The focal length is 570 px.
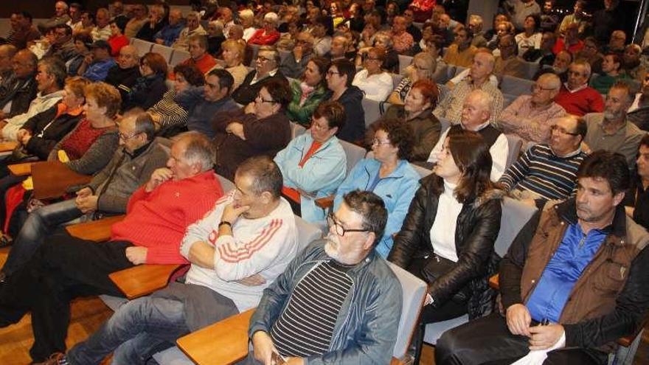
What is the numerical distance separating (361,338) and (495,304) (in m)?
0.86

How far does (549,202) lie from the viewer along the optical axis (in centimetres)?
252

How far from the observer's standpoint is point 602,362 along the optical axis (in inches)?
84.8

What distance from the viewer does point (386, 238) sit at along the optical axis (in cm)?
280

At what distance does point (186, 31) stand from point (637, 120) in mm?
5715

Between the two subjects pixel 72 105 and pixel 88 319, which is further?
pixel 72 105

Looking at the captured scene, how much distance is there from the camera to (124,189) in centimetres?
308

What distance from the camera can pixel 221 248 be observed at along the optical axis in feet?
7.15

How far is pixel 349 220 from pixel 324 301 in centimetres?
30

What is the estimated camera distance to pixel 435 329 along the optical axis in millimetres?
2400

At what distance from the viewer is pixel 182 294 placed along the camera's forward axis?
2.22 metres

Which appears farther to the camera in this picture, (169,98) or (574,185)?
(169,98)

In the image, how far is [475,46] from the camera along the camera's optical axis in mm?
7051

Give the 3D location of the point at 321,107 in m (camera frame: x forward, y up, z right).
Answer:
(3.32, 0.44, -0.02)

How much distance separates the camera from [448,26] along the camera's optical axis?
334 inches

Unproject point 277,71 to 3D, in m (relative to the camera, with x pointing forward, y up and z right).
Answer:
(5.01, 0.98, -0.42)

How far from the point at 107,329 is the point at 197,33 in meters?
5.83

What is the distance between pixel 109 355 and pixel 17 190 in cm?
165

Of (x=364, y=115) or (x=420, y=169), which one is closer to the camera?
(x=420, y=169)

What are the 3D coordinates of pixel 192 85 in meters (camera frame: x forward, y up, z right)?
(4.45, 0.77, -1.04)

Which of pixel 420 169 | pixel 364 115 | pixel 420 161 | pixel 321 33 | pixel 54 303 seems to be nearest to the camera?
pixel 54 303

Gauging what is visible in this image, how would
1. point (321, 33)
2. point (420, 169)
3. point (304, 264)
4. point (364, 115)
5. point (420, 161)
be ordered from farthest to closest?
point (321, 33), point (364, 115), point (420, 161), point (420, 169), point (304, 264)

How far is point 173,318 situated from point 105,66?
4.38 meters
